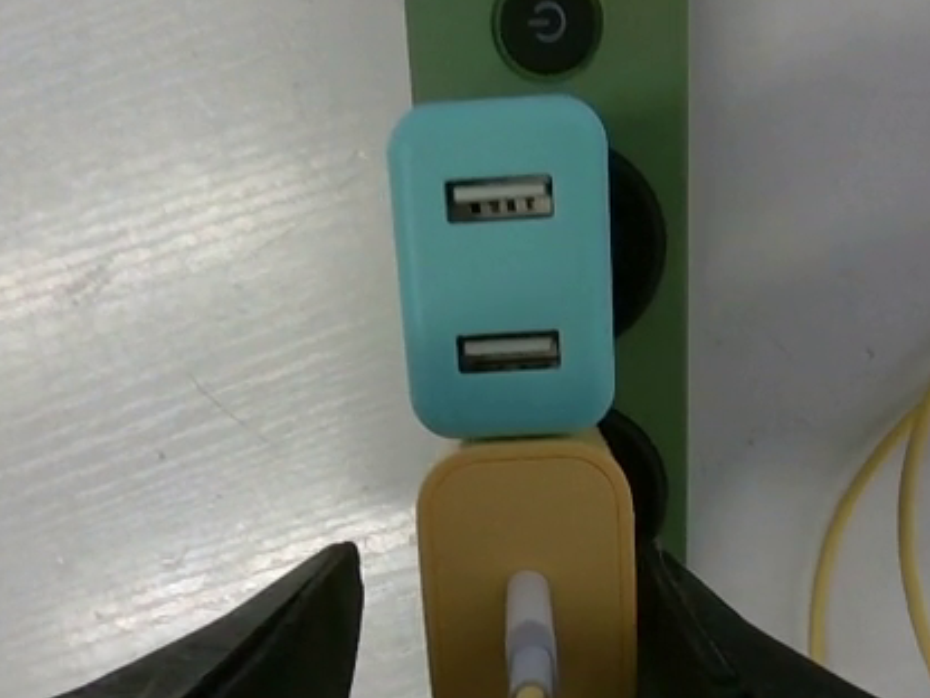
> Which of the green power strip at pixel (519, 10) or the yellow plug at pixel (539, 506) leaves more empty space between itself and the bottom of the image?
A) the green power strip B) the yellow plug
A
> Looking from the bottom of the picture upward, is the green power strip at pixel (519, 10) seen earlier than the yellow plug at pixel (539, 506)?
A) yes B) no
B
